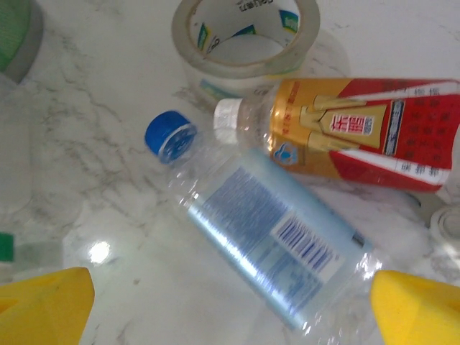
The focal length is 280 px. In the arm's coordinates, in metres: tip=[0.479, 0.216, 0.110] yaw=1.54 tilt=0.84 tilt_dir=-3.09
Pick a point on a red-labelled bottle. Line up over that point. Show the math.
Red-labelled bottle: at (359, 137)
Where the gripper would land: (245, 290)
Error right in the picture ≈ 0.061 m
Error up in the picture ≈ 0.069 m
Picture right, in the arm's axes = (cos(yaw), sin(yaw)) = (cos(1.54), sin(1.54)) = (0.031, 1.000)
Picture up, in the arm's axes = (-sin(yaw), cos(yaw)) = (-1.000, 0.031)
Move = error right × picture right + error up × picture up = 0.061 × (0.031, 1.000) + 0.069 × (-1.000, 0.031) = (-0.067, 0.063) m
Target = tip + move = (0.479, 0.216) + (-0.067, 0.063) = (0.412, 0.279) m
Distance to move = √((-0.067)² + 0.063²) = 0.092 m
Lined up before the move (within 0.02 m)? 0.092 ≥ 0.02, so no
